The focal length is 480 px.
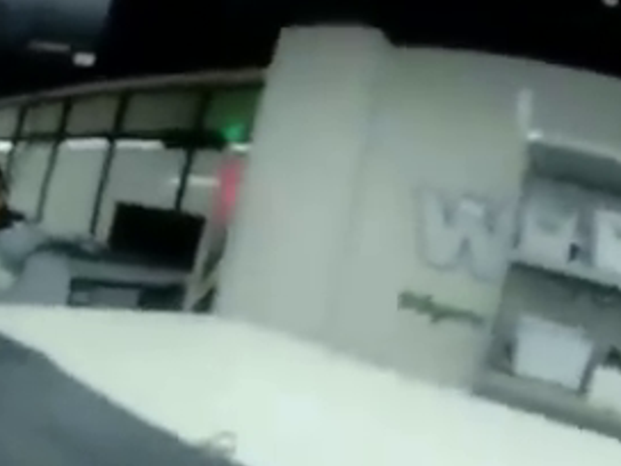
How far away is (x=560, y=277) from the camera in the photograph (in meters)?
2.45

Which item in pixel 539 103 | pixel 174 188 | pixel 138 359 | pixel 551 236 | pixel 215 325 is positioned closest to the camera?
pixel 138 359

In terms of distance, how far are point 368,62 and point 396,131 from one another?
1.505ft

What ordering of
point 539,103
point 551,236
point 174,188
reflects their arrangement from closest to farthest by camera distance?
1. point 551,236
2. point 539,103
3. point 174,188

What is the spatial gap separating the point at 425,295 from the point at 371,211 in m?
0.60

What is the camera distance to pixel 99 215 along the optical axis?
13.821ft

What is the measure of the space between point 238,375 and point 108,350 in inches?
7.77

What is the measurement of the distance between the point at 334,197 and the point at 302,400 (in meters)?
2.24

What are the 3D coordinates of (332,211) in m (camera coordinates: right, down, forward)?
(0.128, -0.126, 2.834)

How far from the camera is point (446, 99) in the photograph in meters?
2.90

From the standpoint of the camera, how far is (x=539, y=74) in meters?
2.69

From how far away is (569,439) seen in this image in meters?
0.80

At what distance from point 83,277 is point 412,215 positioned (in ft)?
6.17

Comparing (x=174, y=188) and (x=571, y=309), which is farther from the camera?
(x=174, y=188)

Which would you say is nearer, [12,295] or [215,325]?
[215,325]

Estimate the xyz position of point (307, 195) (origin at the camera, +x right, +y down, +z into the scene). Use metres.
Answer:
(-0.016, -0.223, 2.889)

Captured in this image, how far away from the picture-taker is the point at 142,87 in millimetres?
4196

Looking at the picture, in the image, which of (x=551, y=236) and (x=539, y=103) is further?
(x=539, y=103)

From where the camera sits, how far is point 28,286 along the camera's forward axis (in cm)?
216.0

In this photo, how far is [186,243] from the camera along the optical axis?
3218 mm

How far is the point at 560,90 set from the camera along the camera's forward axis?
2631mm

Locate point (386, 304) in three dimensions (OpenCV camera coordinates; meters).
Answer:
(0.455, 0.410, 2.812)

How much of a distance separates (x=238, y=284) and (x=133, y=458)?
263.7 centimetres
